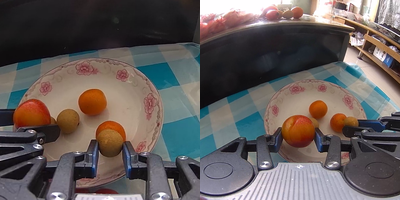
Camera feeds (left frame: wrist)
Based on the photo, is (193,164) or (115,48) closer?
(193,164)

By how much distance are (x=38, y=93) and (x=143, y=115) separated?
0.462 ft

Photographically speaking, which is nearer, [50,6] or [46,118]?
[46,118]

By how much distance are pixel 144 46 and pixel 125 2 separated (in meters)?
0.091

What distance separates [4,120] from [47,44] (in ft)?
0.598

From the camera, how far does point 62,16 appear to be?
0.262m

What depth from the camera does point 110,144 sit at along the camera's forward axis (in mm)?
131

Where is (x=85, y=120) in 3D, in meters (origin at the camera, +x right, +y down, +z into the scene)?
(-0.017, 0.025, 0.215)

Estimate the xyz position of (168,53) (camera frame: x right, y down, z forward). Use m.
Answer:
(0.118, -0.081, 0.282)

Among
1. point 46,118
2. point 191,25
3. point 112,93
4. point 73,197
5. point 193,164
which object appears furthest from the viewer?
point 191,25

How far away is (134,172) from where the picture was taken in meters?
0.093

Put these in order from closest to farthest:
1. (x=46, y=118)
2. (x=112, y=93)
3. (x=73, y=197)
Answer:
(x=73, y=197)
(x=46, y=118)
(x=112, y=93)

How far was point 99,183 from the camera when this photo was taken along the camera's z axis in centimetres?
14.2

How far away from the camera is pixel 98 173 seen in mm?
160

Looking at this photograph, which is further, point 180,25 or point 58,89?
point 180,25

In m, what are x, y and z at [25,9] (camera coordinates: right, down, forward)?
(-0.124, -0.151, 0.248)

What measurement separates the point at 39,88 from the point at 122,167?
0.152 m

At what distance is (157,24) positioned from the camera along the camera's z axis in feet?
0.893

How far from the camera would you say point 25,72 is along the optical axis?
0.302 m

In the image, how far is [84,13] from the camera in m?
0.259

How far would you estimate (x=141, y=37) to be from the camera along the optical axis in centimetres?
29.3

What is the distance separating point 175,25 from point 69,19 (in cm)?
18.3

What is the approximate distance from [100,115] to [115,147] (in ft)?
0.288
